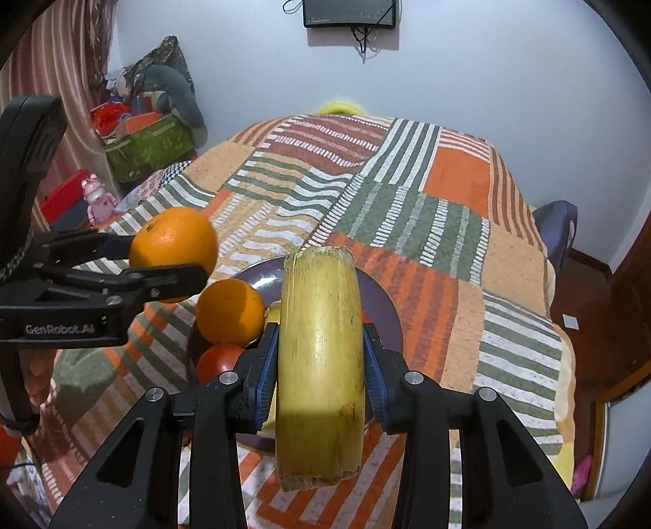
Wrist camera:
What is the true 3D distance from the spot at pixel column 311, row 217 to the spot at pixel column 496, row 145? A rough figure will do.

1135 mm

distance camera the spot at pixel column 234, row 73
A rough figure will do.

986 mm

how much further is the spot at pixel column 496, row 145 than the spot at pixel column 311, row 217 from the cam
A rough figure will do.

547 mm

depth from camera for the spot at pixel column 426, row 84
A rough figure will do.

799 mm

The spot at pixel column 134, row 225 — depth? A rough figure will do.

310 mm

